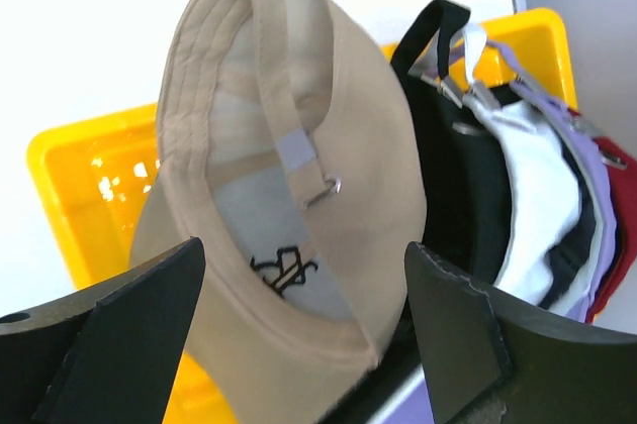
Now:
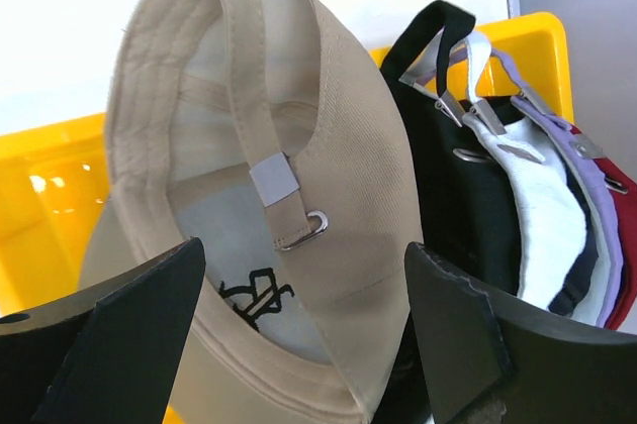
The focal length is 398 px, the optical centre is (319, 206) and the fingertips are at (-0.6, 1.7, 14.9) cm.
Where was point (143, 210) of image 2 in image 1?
[185, 187]
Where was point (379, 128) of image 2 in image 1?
[384, 106]
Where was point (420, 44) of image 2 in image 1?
[424, 39]
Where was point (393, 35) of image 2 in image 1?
[402, 32]
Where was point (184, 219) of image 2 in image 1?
[220, 198]
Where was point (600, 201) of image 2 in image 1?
[591, 167]
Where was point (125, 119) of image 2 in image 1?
[173, 106]
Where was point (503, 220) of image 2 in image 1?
[495, 179]
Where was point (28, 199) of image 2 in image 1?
[91, 177]
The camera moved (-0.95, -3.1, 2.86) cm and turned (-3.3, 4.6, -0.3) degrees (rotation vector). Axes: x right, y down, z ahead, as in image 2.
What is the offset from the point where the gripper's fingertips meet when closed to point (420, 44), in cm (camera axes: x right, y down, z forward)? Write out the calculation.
Match in image 1: (424, 39)
Lens distortion: small
Without the rotation = (424, 39) rotated by (3.3, -4.6, 0.3) degrees = (394, 15)
Parallax in y = 15 - 44 = -29 px
Pixels from centre = 15 - 206 = -191 px
Depth = (focal length * move down - pixels from centre * move ahead) / parallax = (398 * (-3.1) - (-191) * 2.86) / (-29) = (-1233.8 - (-546.26)) / (-29) = -687.54 / (-29) = 23.7 cm
Right of the camera = (x - centre x) * depth / focal length = (420 - 319) * 23.7 / 398 = 6.0 cm
Down from the camera = (y - centre y) * depth / focal length = (44 - 206) * 23.7 / 398 = -9.6 cm
Offset = (right, down, depth) - fingertips = (6.0, -9.6, 23.7) - (-0.6, 1.7, 14.9) = (6.6, -11.3, 8.8) cm
If I closed now, would that point be between the fingertips? no
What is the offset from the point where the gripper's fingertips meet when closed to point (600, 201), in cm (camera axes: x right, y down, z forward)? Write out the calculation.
Match in image 1: (591, 167)
Lens distortion: small
Without the rotation = (591, 167) rotated by (3.3, -4.6, 0.3) degrees = (548, 147)
Parallax in y = 147 - 201 = -54 px
Pixels from centre = 147 - 206 = -59 px
Depth = (focal length * move down - pixels from centre * move ahead) / parallax = (398 * (-3.1) - (-59) * 2.86) / (-54) = (-1233.8 - (-168.74)) / (-54) = -1065.06 / (-54) = 19.7 cm
Right of the camera ~ 14.1 cm
Down from the camera ~ -0.3 cm
Offset = (right, down, depth) - fingertips = (14.1, -0.3, 19.7) - (-0.6, 1.7, 14.9) = (14.7, -2.0, 4.8) cm
If I closed now, would that point be between the fingertips? no
